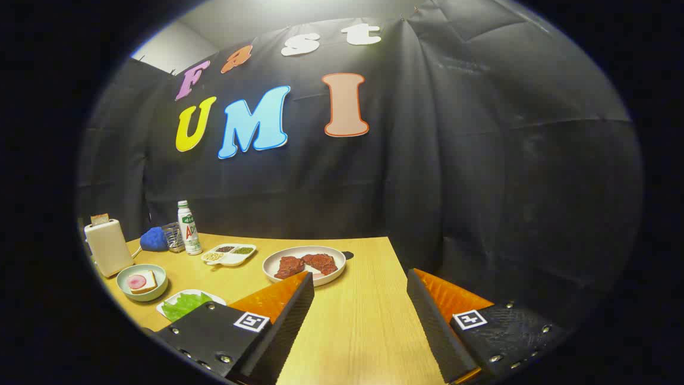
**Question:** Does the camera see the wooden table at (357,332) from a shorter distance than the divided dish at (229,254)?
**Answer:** yes

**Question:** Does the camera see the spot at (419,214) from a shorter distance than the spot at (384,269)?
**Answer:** no

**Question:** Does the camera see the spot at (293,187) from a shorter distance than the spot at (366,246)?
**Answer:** no

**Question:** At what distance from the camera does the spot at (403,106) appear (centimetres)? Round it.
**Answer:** 65

